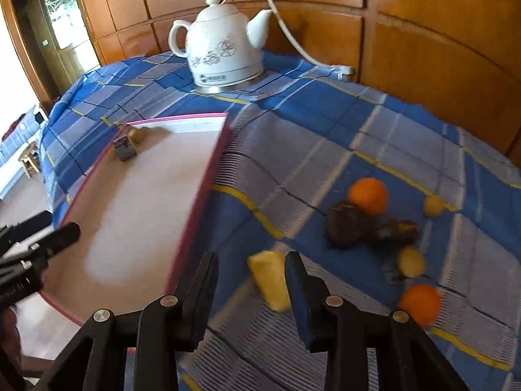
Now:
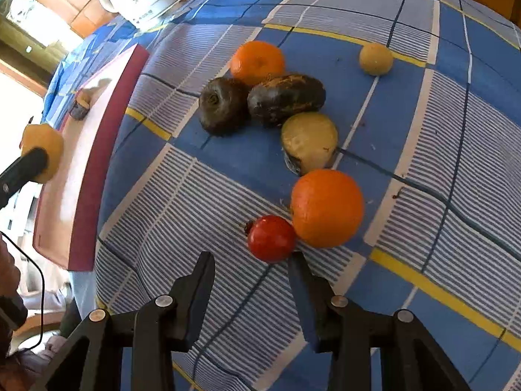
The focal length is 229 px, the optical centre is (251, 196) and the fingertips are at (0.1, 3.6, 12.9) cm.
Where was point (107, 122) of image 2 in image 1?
[203, 193]
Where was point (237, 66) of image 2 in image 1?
[359, 196]
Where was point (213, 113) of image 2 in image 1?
[345, 233]
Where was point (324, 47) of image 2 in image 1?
[401, 189]
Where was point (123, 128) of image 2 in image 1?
[231, 210]
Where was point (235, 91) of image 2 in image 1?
[365, 221]
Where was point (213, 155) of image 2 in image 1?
[334, 264]
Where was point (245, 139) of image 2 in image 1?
[358, 255]
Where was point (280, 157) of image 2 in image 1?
[384, 273]
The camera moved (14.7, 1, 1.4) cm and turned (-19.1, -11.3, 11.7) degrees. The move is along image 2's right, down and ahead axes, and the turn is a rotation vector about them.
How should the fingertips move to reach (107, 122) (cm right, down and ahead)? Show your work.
Same point in image 1: (203, 193)
Lens distortion: too large to triangulate
Depth ≈ 20.7 cm
Right of the camera ≈ -15.9 cm
Down from the camera ≈ -8.1 cm
Offset = (right, down, depth) - fingertips = (-15.9, -8.1, 20.7) - (0.1, 3.6, 12.9) = (-16.0, -11.7, 7.8) cm
Would the fingertips close on that exact spot? no
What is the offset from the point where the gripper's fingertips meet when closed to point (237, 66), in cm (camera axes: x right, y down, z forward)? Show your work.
Same point in image 1: (359, 196)
Lens distortion: too large to triangulate
Depth ≈ 14.7 cm
Right of the camera ≈ -1.0 cm
Down from the camera ≈ -9.4 cm
Offset = (right, down, depth) - fingertips = (-1.0, -9.4, 14.7) - (0.1, 3.6, 12.9) = (-1.1, -13.0, 1.8) cm
Would the fingertips close on that exact spot? no
